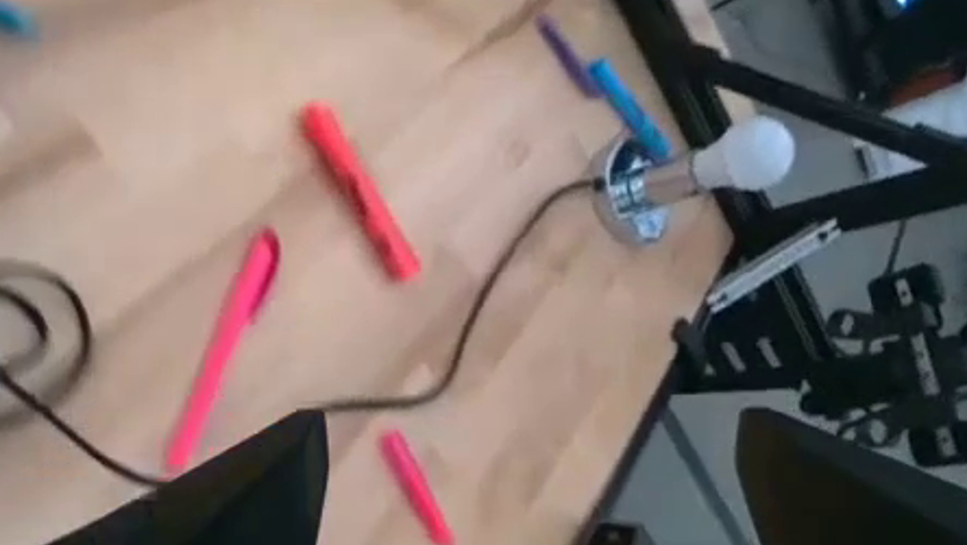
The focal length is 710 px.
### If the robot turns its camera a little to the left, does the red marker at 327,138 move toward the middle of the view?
yes

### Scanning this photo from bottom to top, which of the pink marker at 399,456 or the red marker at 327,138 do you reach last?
the red marker

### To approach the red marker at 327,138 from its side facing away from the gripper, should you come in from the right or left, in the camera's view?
left

